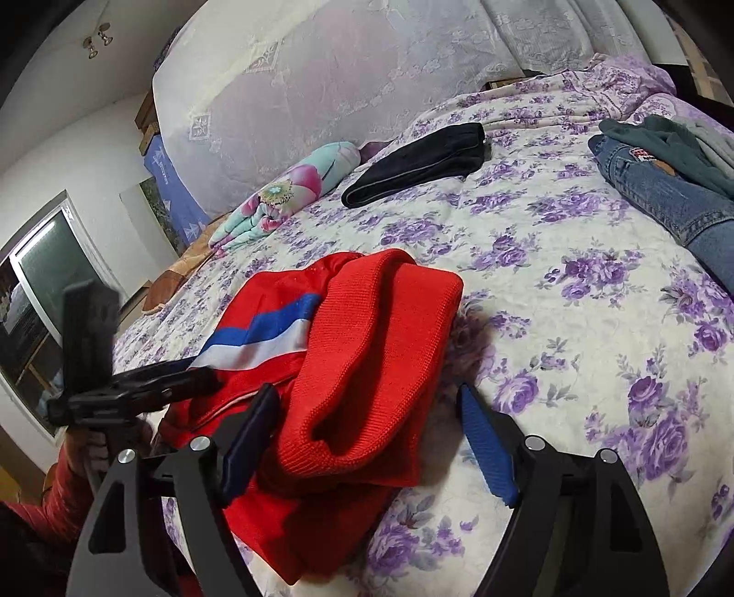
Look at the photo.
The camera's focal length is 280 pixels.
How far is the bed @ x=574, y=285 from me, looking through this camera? ~12.3 cm
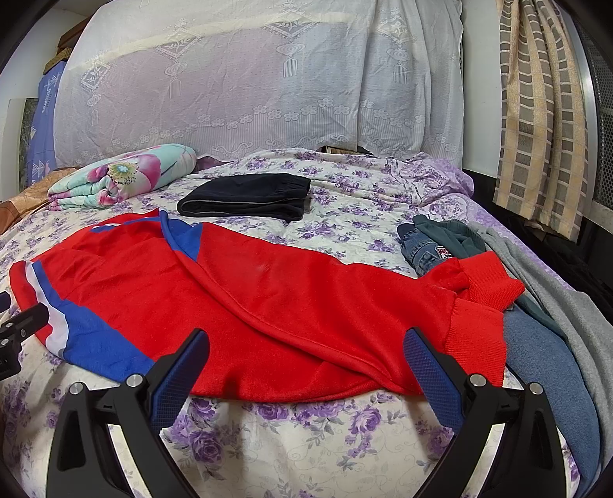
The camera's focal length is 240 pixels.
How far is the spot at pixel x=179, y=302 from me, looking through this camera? ~18.8 cm
